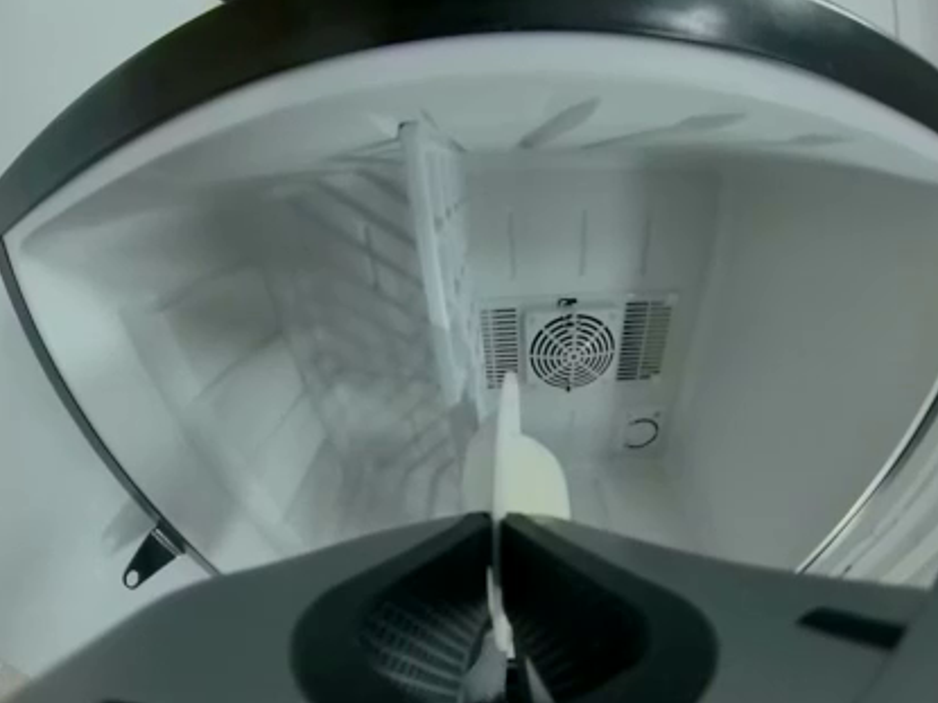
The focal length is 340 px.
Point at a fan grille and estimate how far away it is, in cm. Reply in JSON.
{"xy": [572, 349], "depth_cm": 30.9}
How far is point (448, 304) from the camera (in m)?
0.130
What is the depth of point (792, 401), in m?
0.196
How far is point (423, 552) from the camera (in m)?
0.077
